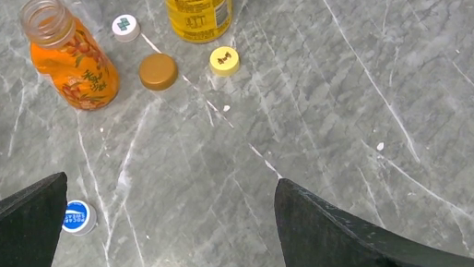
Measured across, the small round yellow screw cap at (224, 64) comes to 1.1 inches.
